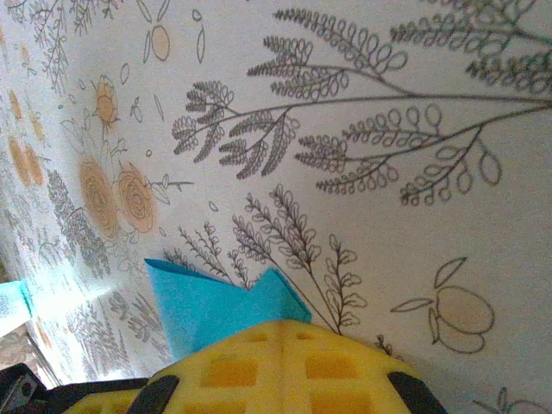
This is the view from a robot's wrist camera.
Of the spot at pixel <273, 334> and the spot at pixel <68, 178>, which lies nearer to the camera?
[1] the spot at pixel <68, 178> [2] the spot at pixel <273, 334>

[2]

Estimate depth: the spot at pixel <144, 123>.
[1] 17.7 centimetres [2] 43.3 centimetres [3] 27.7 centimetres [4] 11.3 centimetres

[4]

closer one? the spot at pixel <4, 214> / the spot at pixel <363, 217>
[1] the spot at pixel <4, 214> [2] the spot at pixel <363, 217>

[2]

